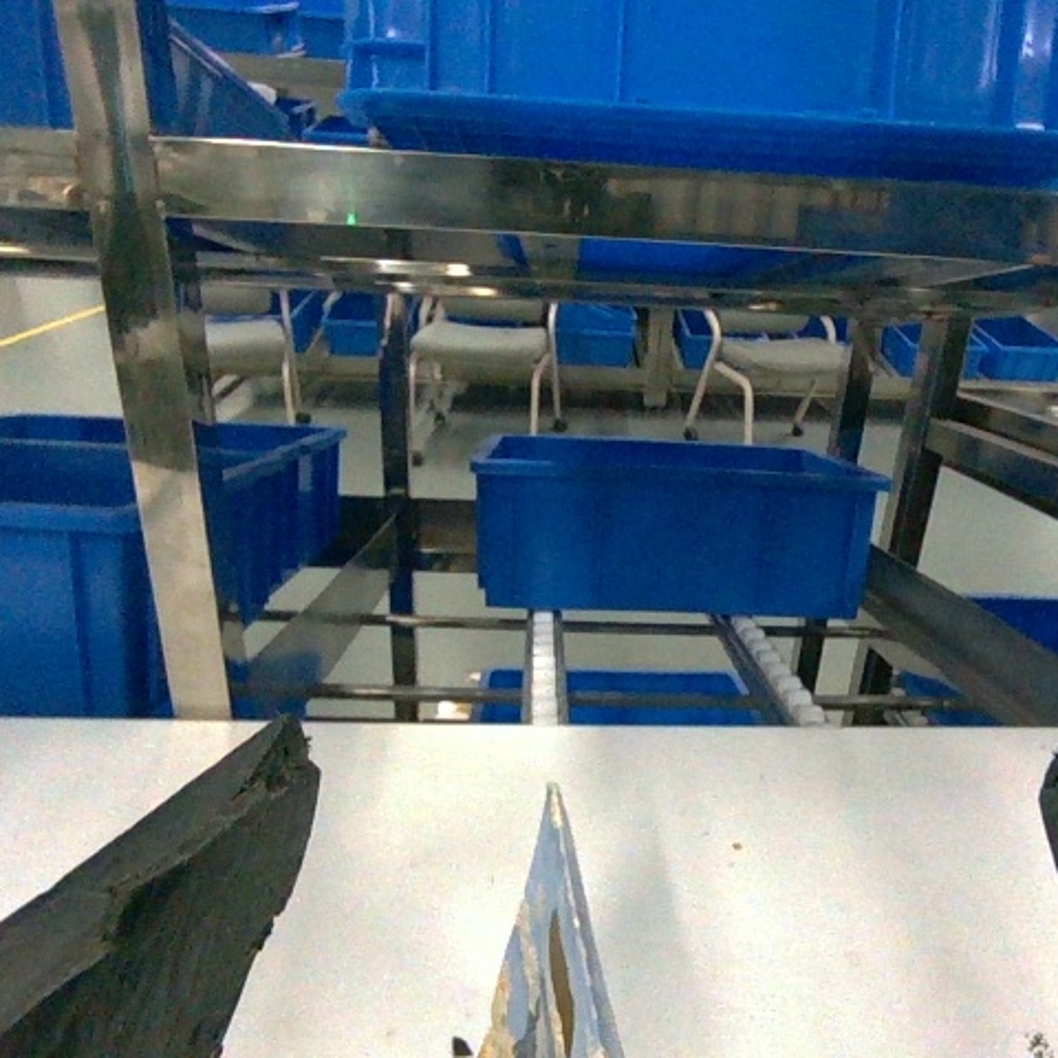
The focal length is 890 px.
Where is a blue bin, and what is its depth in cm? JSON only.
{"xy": [591, 523], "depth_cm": 99.3}
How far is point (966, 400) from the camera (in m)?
1.163
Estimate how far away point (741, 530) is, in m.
1.010
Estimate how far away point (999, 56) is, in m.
0.438
